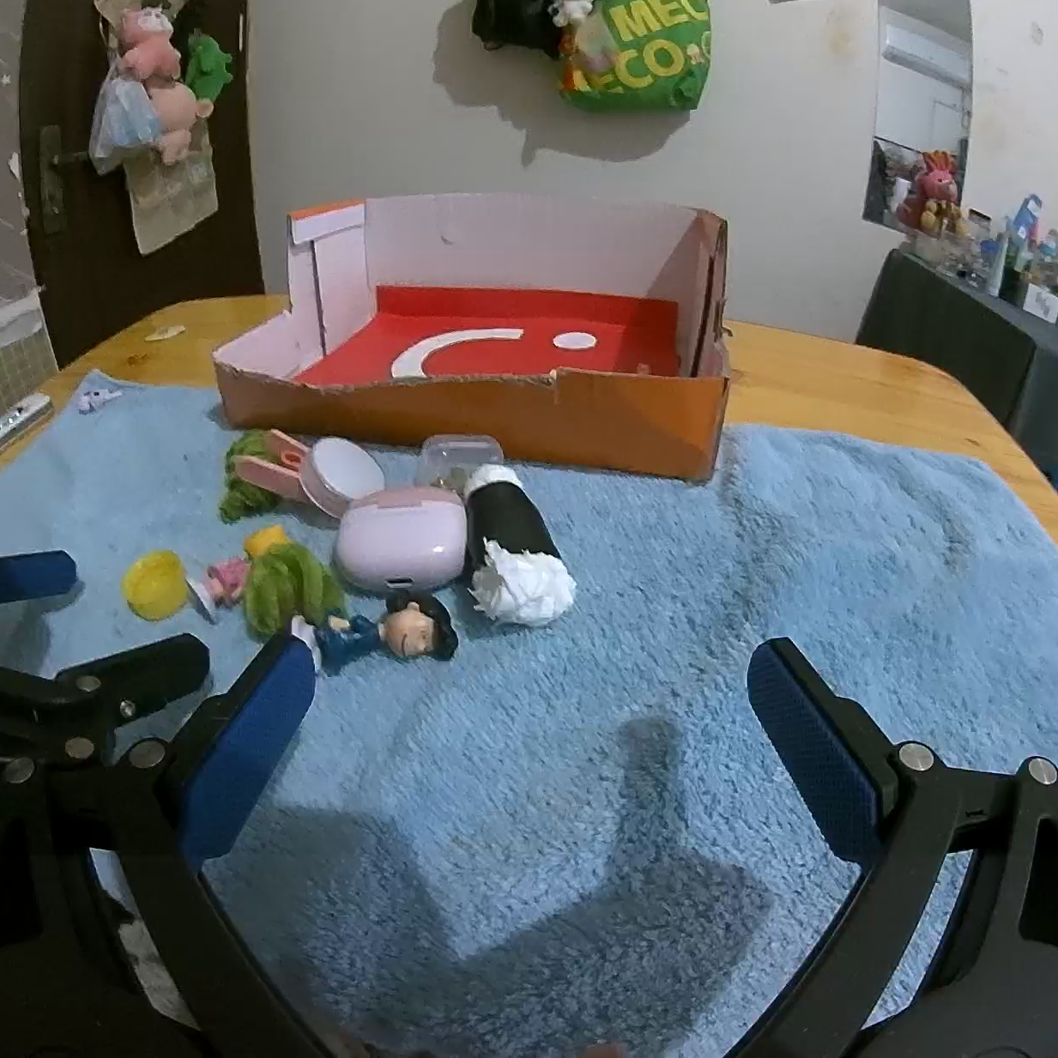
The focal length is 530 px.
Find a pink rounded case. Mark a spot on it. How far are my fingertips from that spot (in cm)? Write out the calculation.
Where the fingertips would meet: pixel (532, 636), depth ≈ 12.9 cm
Pink rounded case: pixel (401, 536), depth ≈ 18.3 cm
Ahead = object depth − fingertip depth = 18.3 − 12.9 = 5.4 cm
Right of the fingertips ≈ -4.6 cm
Down from the fingertips ≈ -2.0 cm
Total distance = √(ahead² + right² + down²) = √(5.4² + (-4.6)² + (-2.0)²) = 7.4 cm
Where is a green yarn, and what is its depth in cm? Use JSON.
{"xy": [286, 583], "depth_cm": 16.4}
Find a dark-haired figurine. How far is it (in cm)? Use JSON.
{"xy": [414, 625], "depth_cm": 15.9}
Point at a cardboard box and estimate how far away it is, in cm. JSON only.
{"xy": [358, 254], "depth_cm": 39.9}
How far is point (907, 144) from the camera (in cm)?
85.0
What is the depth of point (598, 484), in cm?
24.4
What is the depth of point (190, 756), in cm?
6.2
